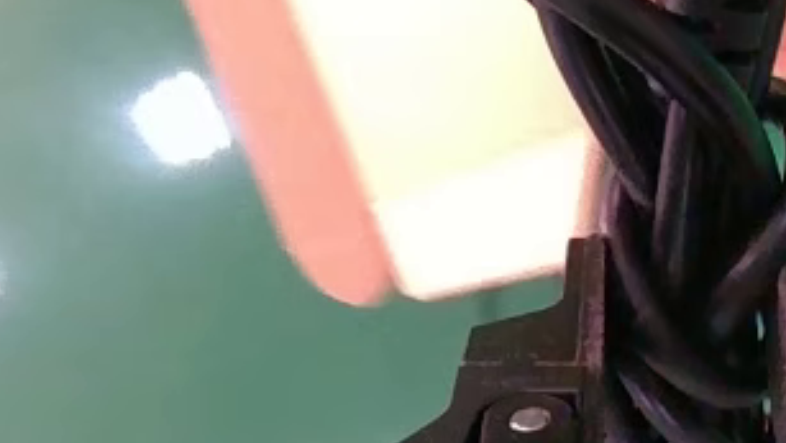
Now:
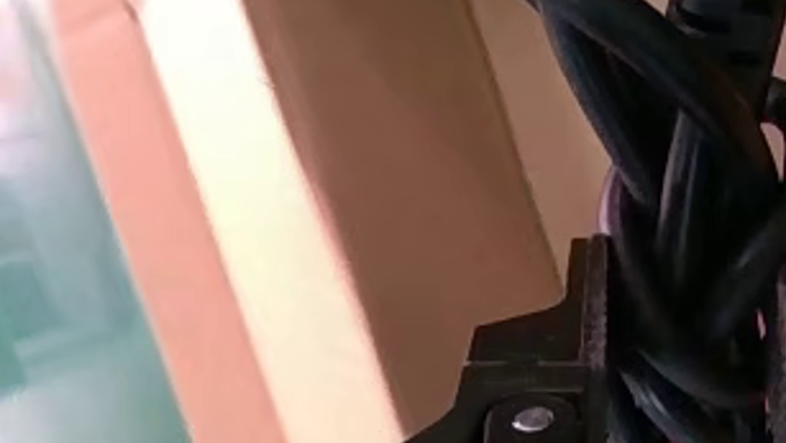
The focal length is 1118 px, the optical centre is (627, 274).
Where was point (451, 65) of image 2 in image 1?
out of view
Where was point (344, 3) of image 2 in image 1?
out of view
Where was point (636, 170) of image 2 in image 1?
on the gripper
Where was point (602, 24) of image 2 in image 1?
on the gripper
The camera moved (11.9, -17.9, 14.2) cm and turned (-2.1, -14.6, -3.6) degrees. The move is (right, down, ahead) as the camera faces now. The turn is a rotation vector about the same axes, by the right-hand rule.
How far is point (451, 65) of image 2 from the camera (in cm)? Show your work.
In image 1: out of view, so can't triangulate
Depth ≈ 25.1 cm
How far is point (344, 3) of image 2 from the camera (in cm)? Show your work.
In image 1: out of view, so can't triangulate
Depth ≈ 23.8 cm
